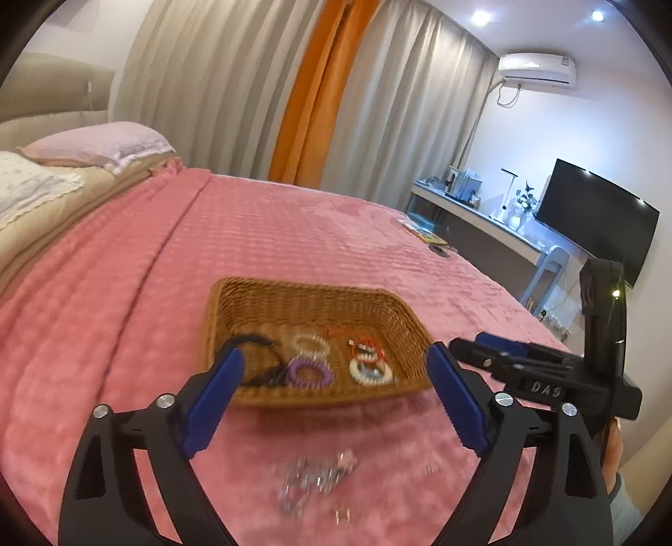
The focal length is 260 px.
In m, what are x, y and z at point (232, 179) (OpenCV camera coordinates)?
(-0.511, -0.495, 1.149)

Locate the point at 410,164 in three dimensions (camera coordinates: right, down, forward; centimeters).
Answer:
(66.7, -102.6, 209.4)

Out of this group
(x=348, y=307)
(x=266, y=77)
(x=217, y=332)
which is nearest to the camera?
(x=217, y=332)

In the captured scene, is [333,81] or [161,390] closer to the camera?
[161,390]

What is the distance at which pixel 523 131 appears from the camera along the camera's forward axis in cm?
152.2

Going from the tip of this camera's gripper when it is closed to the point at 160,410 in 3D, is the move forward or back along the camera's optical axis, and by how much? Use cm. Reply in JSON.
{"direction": "back", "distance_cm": 6.9}

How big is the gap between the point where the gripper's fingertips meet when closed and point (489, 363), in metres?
0.113

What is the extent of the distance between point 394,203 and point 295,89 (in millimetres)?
1311

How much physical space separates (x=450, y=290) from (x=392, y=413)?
18.73 inches

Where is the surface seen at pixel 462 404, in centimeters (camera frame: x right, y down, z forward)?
(4.7, 4.6, 7.9)

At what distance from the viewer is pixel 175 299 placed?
336mm

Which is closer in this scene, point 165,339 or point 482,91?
point 165,339

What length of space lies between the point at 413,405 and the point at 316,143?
1.907 m

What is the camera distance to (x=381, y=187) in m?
2.117

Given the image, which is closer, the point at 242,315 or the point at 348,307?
the point at 242,315

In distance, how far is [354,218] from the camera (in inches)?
41.06

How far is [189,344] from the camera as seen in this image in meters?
0.279

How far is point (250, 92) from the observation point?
55.41 inches

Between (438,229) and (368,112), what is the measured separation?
4.201 ft

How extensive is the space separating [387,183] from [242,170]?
122.5 centimetres

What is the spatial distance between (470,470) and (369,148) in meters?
2.147

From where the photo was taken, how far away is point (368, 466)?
8.32 inches

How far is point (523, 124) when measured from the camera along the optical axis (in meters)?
1.512

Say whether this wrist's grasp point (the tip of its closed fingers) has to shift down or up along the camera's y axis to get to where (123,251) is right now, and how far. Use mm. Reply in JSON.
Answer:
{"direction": "up", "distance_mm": 85}

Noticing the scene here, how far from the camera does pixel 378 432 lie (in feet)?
0.827

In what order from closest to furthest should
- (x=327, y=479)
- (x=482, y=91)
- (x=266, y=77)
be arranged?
1. (x=327, y=479)
2. (x=266, y=77)
3. (x=482, y=91)

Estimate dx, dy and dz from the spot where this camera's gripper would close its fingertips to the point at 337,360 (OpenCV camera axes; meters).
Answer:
(0.002, 0.071, 0.192)
